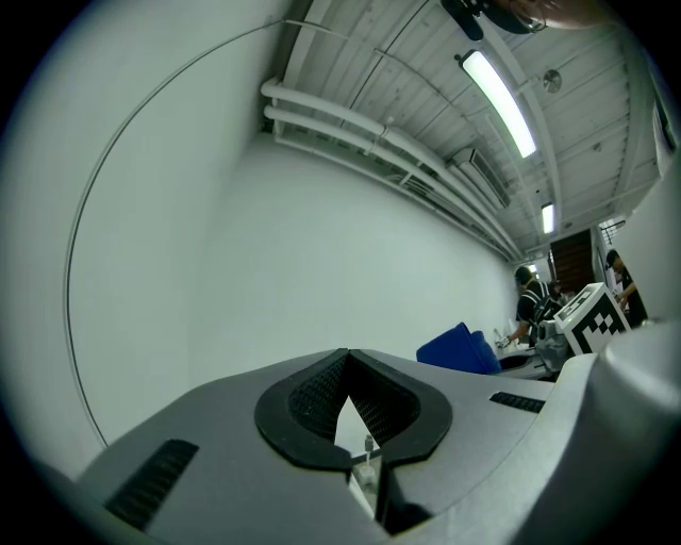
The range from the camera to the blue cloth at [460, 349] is 0.17 m.
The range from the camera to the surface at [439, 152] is 1.36 m.
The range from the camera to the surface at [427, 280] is 1.48 m.
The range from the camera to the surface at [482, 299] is 1.99 m.
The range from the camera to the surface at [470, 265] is 2.00 m.
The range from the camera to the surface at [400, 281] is 1.32 m.
